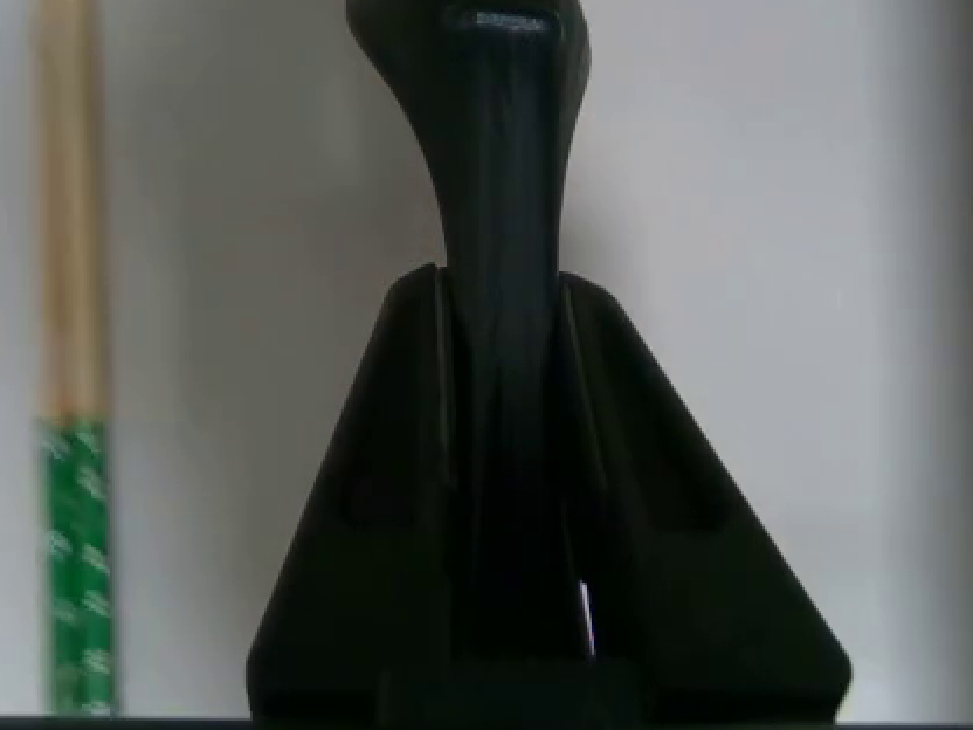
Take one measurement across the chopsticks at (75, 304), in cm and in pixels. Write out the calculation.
Actual size: about 1.5 cm
Edges: (42, 306), (105, 304)
Apparent size = sqrt((105 - 42)^2 + (306 - 304)^2) = 63 px
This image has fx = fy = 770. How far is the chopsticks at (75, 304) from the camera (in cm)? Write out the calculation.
Depth = focal length * actual size / apparent size = 770 * 1.5 / 63 = 18.3 cm
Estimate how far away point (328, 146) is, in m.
0.205
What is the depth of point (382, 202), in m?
0.202
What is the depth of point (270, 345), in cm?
20.4
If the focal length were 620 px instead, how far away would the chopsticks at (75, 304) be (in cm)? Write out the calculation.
Depth = focal length * actual size / apparent size = 620 * 1.5 / 63 = 14.8 cm
